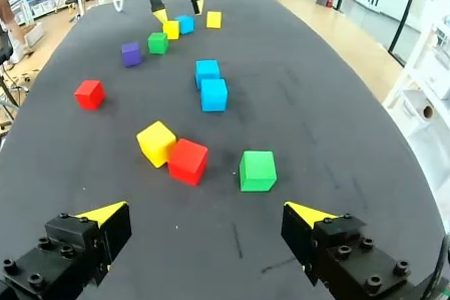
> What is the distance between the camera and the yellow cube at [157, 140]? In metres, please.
0.204 metres
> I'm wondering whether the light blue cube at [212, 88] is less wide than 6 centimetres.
yes
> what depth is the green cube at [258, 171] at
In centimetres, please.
19.0 centimetres
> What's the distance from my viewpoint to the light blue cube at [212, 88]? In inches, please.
10.2 inches
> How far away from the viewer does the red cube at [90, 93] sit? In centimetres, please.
24.8 centimetres
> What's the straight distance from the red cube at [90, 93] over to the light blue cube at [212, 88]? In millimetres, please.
164 millimetres
